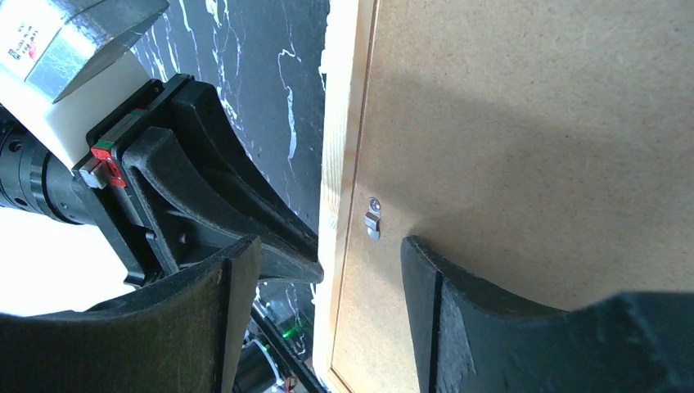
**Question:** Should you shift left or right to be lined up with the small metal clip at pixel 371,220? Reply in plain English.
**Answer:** I'm going with right.

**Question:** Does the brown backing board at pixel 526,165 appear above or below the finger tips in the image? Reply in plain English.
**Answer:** The brown backing board at pixel 526,165 appears above the finger tips in the image.

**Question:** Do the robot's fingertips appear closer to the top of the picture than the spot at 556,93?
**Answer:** No.

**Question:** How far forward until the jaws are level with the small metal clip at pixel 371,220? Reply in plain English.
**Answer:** 1.7 centimetres from the fingertips.

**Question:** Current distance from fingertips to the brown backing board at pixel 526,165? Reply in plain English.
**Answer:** 8.1 centimetres away.

